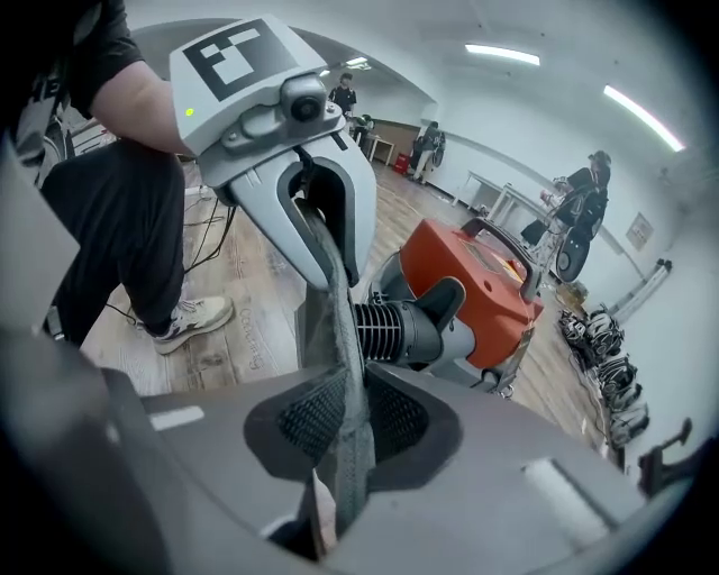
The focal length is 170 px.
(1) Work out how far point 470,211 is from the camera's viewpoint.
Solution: 331 cm
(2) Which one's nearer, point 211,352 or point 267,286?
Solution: point 211,352
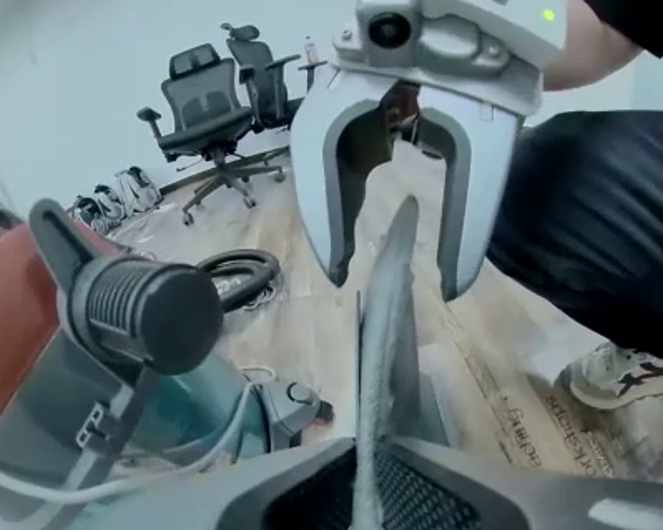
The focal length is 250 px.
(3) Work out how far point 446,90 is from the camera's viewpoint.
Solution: 10 cm
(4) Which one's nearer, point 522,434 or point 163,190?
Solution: point 522,434
